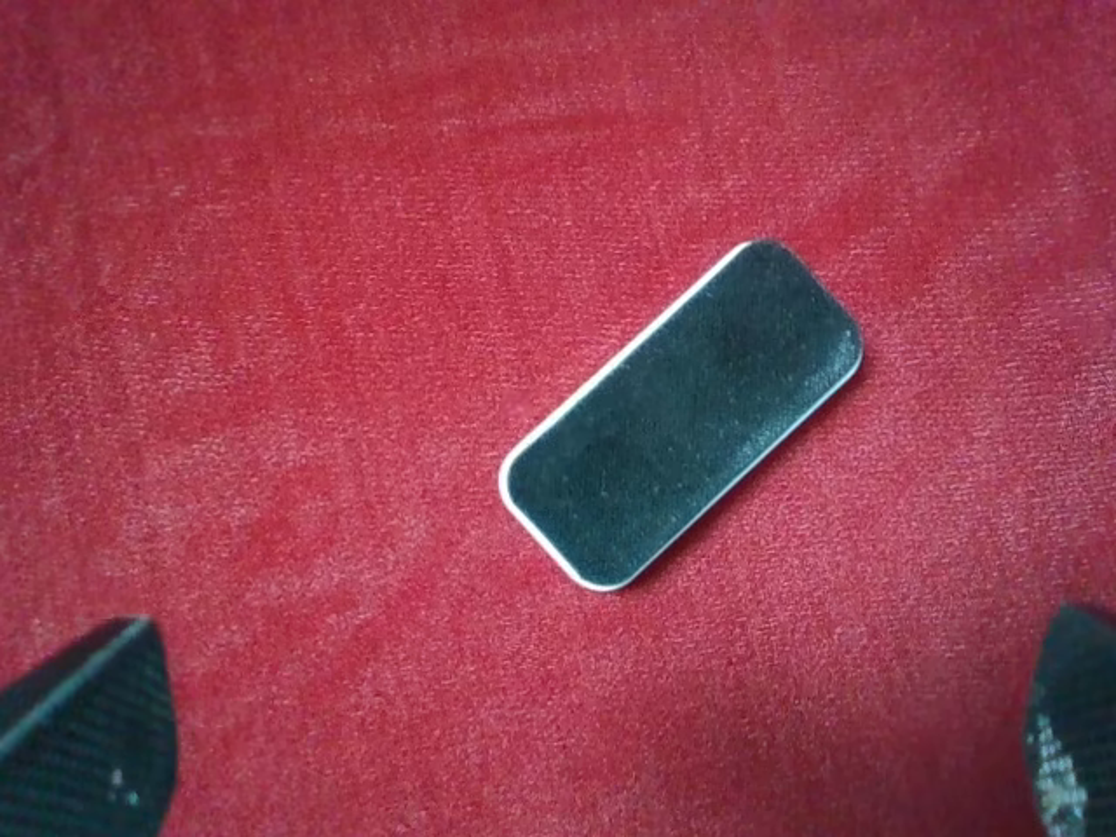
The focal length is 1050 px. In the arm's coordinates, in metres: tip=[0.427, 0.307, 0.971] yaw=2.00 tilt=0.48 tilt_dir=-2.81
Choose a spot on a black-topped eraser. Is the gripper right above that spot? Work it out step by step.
Black-topped eraser: at (754, 347)
Going straight down, the gripper lands at: (540, 559)
Gap right in the picture ≈ 0.070 m
Gap up in the picture ≈ 0.070 m
Picture right, in the arm's axes = (cos(yaw), sin(yaw)) = (cos(2.00), sin(2.00)) = (-0.416, 0.909)
Picture up, in the arm's axes = (-sin(yaw), cos(yaw)) = (-0.909, -0.416)
Move = gap right × picture right + gap up × picture up = 0.070 × (-0.416, 0.909) + 0.070 × (-0.909, -0.416) = (-0.093, 0.035) m
Target = tip + move = (0.427, 0.307) + (-0.093, 0.035) = (0.334, 0.342) m
Length of the move = √((-0.093)² + 0.035²) = 0.099 m
Lined up (within 0.02 m)? 0.099 ≥ 0.02, so no
